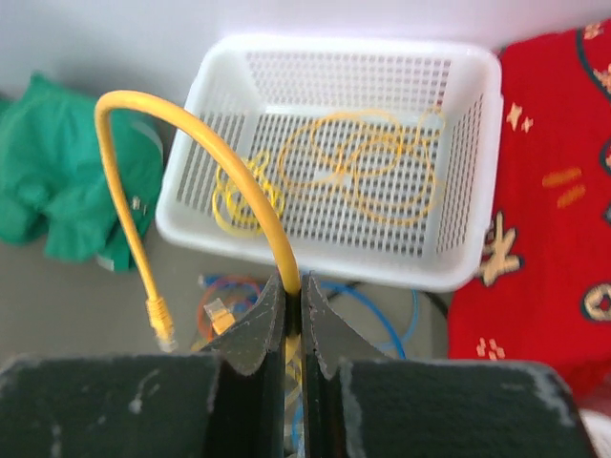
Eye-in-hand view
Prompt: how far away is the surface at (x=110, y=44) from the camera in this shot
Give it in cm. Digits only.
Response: 49.9

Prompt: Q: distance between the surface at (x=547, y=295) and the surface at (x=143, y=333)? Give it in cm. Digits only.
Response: 47.3

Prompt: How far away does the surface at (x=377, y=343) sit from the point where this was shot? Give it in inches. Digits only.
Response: 17.2

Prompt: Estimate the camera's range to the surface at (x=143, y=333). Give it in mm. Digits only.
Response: 504

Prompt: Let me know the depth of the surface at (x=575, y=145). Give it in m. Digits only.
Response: 0.313

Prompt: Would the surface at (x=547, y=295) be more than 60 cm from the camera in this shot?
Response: no

